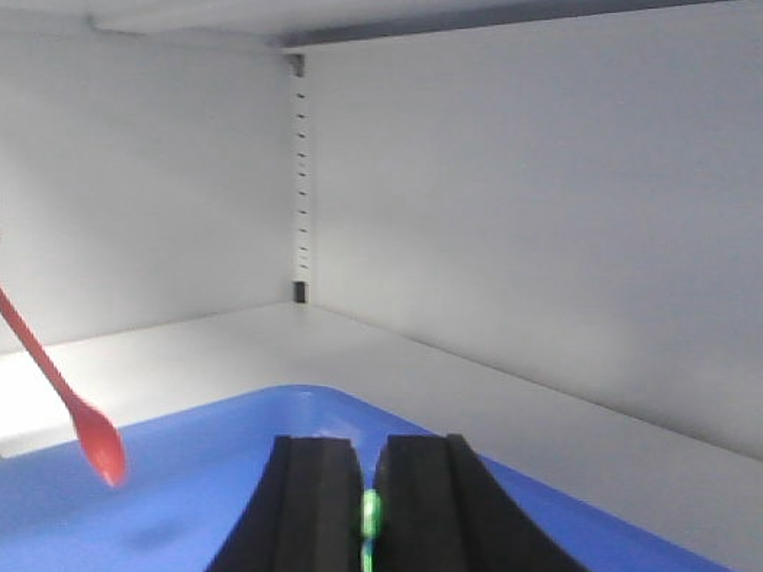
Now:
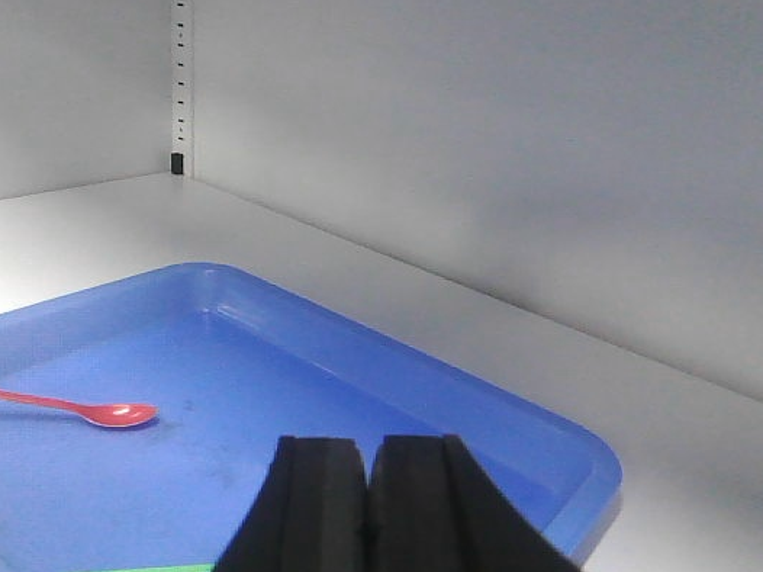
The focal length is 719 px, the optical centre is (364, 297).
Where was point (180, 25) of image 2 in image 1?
[301, 155]
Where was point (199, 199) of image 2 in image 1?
[317, 325]
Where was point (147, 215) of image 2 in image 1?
[261, 342]
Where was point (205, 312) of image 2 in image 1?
hidden
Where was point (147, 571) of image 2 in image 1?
out of view
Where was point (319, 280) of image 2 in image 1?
[439, 406]
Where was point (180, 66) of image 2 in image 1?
[302, 194]
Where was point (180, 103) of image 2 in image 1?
[303, 231]
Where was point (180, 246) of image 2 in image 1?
[289, 372]
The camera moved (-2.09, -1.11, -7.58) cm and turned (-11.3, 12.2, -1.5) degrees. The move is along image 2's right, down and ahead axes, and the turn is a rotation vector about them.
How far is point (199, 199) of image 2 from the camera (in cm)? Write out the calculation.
Match in image 1: (317, 325)
Lens distortion: small
Corrected for the turn = (317, 325) rotated by (11.3, -12.2, 1.5) degrees = (158, 177)
Disparity in x = 158 - 199 = -41 px
Pixels from centre = 158 - 364 = -206 px
Depth = (focal length * move right - pixels from centre * move ahead) / disparity = (719 * (-2.09) - (-206) * (-7.58)) / (-41) = (-1502.71 - 1561.48) / (-41) = -3064.19 / (-41) = 74.7 cm
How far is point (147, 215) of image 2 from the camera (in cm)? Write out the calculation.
Match in image 1: (261, 342)
Lens distortion: small
Corrected for the turn = (261, 342) rotated by (11.3, -12.2, 1.5) degrees = (96, 193)
Disparity in x = 96 - 147 = -51 px
Pixels from centre = 96 - 364 = -268 px
Depth = (focal length * move right - pixels from centre * move ahead) / disparity = (719 * (-2.09) - (-268) * (-7.58)) / (-51) = (-1502.71 - 2031.44) / (-51) = -3534.15 / (-51) = 69.3 cm
